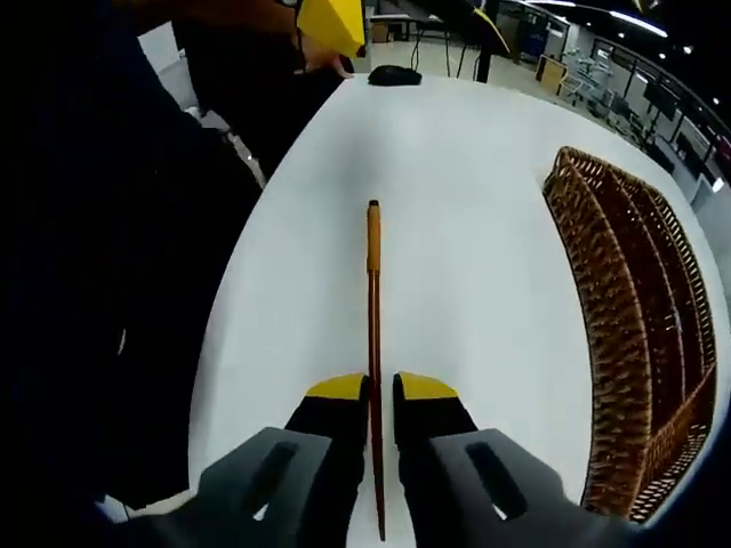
- camera to the spot at column 209, row 343 longer than camera to the spot at column 501, row 177? Answer yes or no.
- No.
- Is the spot at column 372, row 430 less than 20 cm from the camera? Answer yes or no.
- Yes.
- From this vantage point, how far off is the spot at column 442, row 122?
- 26.3 cm.
- In this picture, how far from the camera is the spot at column 480, row 300?
- 14.3 cm.
- Checking: how far is the spot at column 512, row 356 from my camera right now?
- 12.4 cm.
- Find the depth of the spot at column 411, row 293.
- 14.7 cm.
- How far are the spot at column 209, row 343 and the spot at column 480, row 300 from each other?
- 18.6 cm.
